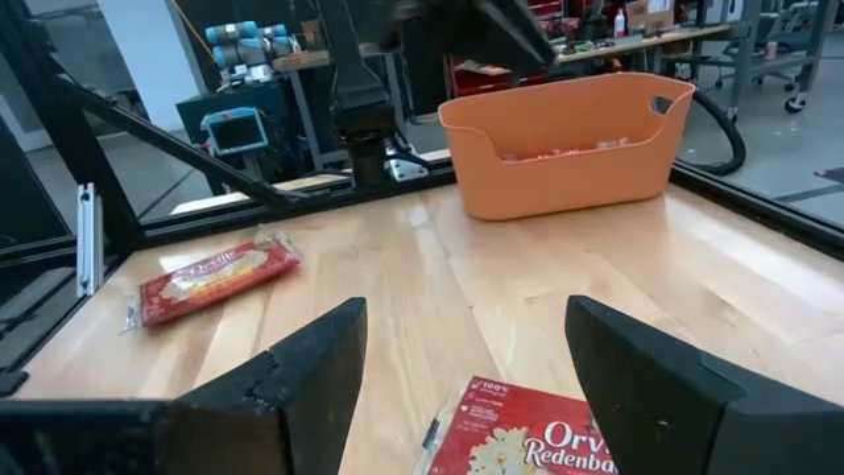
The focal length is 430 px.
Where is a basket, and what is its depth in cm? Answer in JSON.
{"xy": [558, 119], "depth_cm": 59.3}
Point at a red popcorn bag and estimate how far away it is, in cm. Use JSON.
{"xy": [189, 289], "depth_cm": 43.6}
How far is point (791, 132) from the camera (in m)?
2.79
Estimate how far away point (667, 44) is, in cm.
302.0
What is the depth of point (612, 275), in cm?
37.4
